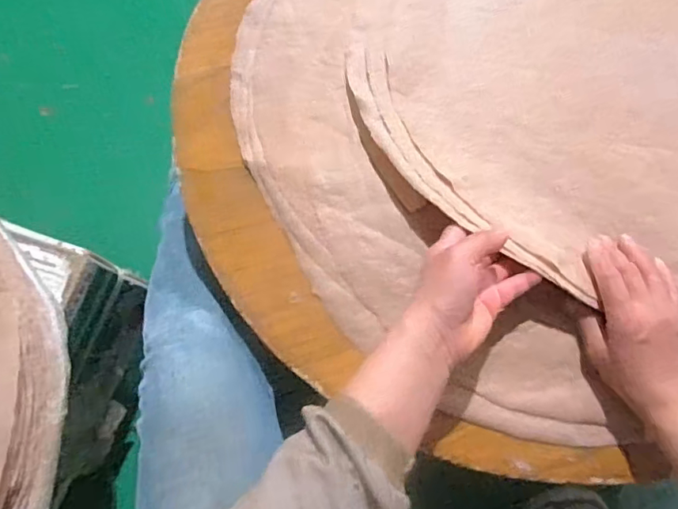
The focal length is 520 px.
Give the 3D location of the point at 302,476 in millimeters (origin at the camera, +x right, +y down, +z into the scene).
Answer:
(-20, 127, 321)

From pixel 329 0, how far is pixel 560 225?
34.5 cm

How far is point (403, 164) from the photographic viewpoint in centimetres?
46.4

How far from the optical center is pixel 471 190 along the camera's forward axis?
471 mm

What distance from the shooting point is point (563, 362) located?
45.8 cm

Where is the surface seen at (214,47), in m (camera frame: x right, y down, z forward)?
(-0.134, -0.227, 0.562)

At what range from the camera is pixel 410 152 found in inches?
18.56

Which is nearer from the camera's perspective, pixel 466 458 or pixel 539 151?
pixel 466 458

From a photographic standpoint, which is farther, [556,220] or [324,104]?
[324,104]

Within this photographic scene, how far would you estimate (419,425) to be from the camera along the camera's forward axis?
14.31 inches

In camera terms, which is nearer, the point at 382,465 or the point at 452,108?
the point at 382,465

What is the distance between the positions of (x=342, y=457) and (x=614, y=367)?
9.66 inches

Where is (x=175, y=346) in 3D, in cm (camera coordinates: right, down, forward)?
(-13.7, 7.5, 46.6)

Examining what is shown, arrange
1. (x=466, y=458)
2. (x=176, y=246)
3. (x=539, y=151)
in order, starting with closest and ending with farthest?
(x=466, y=458)
(x=539, y=151)
(x=176, y=246)

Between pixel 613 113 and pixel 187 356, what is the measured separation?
1.525 ft

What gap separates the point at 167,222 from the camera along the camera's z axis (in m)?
0.64

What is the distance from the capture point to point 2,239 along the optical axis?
53.9 centimetres

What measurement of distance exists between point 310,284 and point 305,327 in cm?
3.8

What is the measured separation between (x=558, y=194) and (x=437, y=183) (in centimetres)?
12.5

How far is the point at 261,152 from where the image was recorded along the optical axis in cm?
51.7

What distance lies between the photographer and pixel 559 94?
1.685ft

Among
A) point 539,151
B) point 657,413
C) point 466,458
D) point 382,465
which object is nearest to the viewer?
point 382,465

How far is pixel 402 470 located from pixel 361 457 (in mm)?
38
